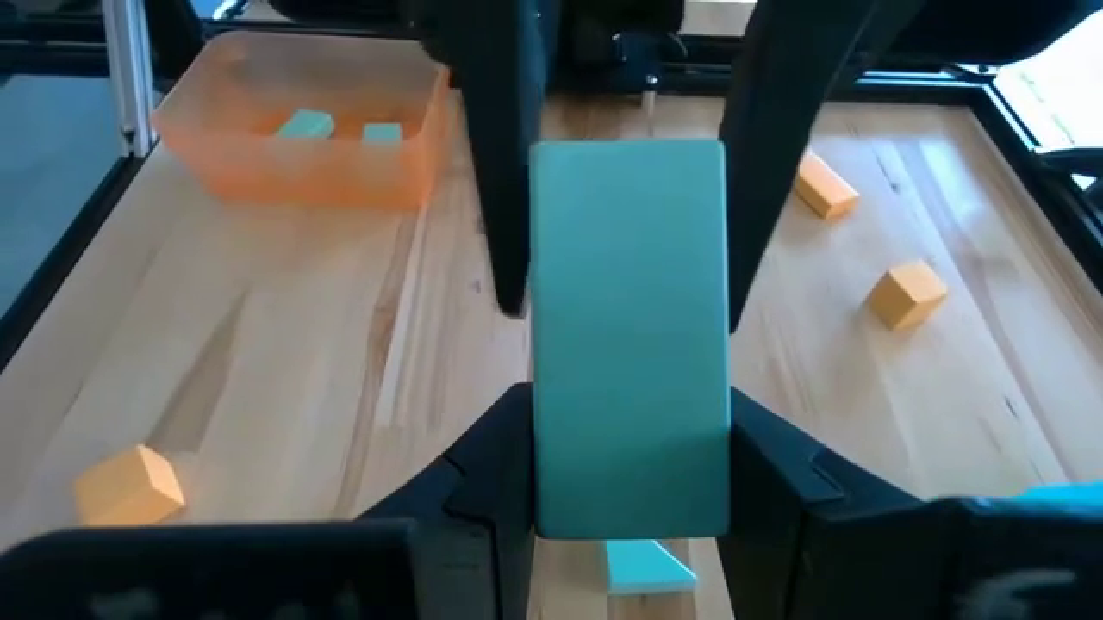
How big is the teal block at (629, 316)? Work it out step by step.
Actual size ≈ 5.9 cm
Endpoints: (626, 142), (635, 538)
Apparent size = √((635 − 626)² + (538 − 142)²) = 396 px
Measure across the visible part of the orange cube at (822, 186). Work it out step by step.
Actual size ≈ 3.3 cm
Endpoints: (806, 203), (836, 174)
Apparent size = √((836 − 806)² + (203 − 174)²) = 42 px
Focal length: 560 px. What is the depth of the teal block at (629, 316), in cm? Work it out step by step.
Distance from the camera = focal length × actual size / apparent size = 560 × 5.9 / 396 = 8.3 cm
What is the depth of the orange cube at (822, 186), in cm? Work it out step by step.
Distance from the camera = focal length × actual size / apparent size = 560 × 3.3 / 42 = 44.0 cm
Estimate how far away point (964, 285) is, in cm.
40.1
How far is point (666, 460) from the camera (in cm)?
8.3
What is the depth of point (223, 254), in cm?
39.0
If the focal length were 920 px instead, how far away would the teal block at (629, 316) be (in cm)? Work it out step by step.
Distance from the camera = focal length × actual size / apparent size = 920 × 5.9 / 396 = 13.7 cm
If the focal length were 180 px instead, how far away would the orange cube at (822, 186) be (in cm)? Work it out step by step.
Distance from the camera = focal length × actual size / apparent size = 180 × 3.3 / 42 = 14.1 cm
